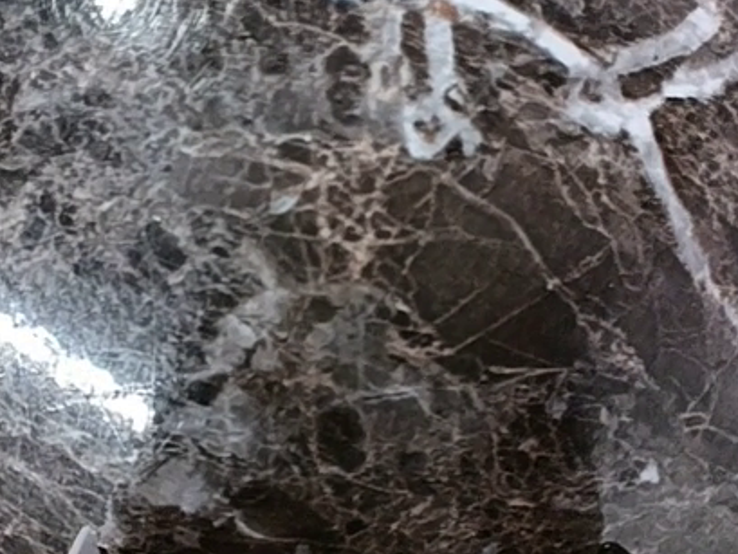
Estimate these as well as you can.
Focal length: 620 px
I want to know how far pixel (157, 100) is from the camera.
Somewhere near 3 in.
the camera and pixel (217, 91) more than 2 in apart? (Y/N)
Y
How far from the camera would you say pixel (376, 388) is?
Somewhere near 4 in.
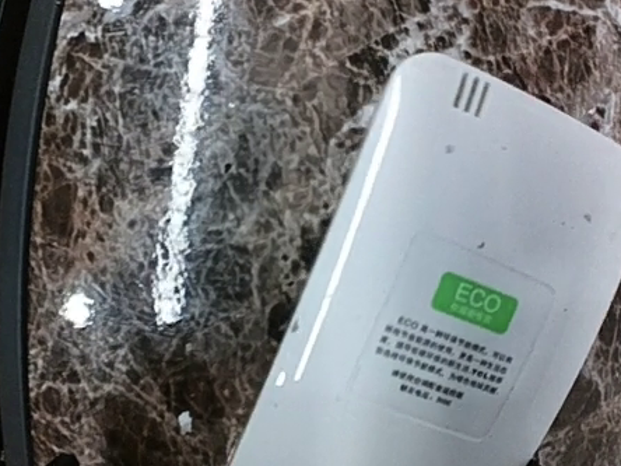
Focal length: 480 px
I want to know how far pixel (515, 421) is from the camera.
Somewhere near 3 in.
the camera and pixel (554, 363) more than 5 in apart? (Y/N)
N
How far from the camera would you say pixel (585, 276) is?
Somewhere near 3 in.
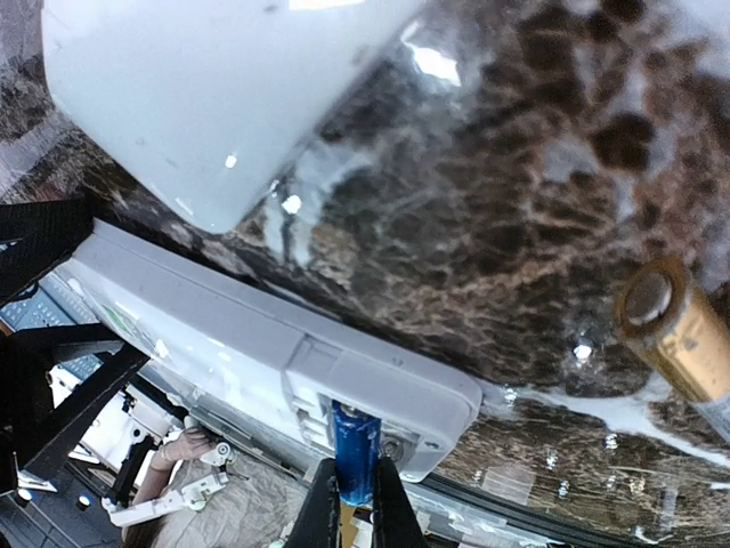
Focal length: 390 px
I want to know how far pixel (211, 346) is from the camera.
Somewhere near 3 in.
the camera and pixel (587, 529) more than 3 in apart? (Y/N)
Y
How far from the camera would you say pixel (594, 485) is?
Somewhere near 4 in.
